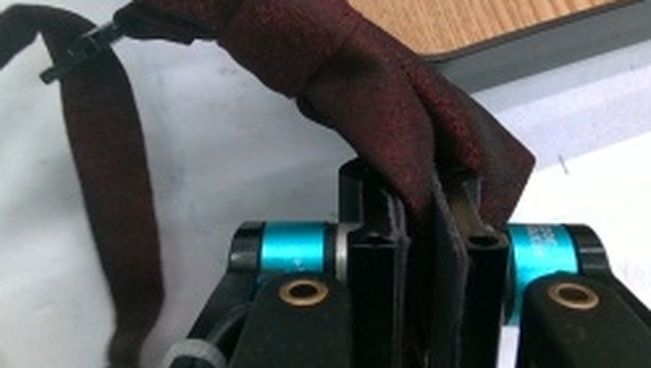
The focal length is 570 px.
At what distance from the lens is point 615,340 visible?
61mm

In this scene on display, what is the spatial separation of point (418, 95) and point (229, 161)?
58mm

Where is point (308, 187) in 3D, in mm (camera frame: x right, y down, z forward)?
(-4, 1, 137)

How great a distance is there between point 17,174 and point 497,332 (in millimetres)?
111

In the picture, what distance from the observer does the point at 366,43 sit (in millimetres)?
89

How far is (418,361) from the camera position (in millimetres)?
93

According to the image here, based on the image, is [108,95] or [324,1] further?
[108,95]

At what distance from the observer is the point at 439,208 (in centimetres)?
8.7

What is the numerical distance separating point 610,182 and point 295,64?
0.096 meters

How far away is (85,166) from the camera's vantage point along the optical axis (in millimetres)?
133

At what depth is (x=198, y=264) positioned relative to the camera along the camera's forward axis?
13.0 cm

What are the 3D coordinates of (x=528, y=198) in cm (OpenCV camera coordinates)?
(5.1, 0.4, 14.1)

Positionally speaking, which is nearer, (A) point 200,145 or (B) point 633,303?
(B) point 633,303

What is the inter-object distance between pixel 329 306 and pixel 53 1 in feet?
0.390

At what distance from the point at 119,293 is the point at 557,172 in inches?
4.29

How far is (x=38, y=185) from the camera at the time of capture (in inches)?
5.22

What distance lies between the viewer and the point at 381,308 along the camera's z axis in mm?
81

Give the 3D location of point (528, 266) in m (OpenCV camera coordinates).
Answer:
(0.029, 0.012, 0.079)

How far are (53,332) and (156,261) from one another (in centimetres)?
2.6

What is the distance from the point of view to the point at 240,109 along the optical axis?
141 mm

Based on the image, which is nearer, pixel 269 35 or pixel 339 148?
pixel 269 35
